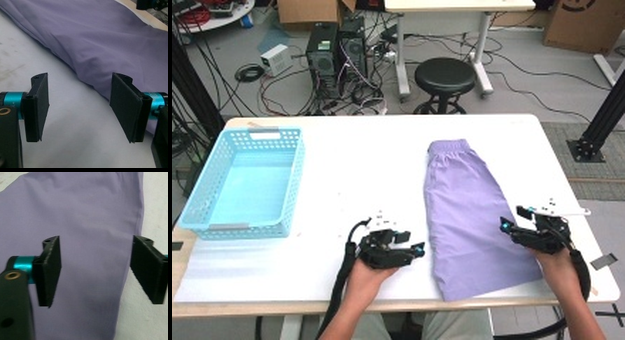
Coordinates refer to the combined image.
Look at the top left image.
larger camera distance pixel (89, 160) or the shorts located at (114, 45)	the shorts located at (114, 45)
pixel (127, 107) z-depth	0.086m
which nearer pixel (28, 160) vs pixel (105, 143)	pixel (28, 160)
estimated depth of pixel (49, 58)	0.154m
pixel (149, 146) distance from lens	0.133m
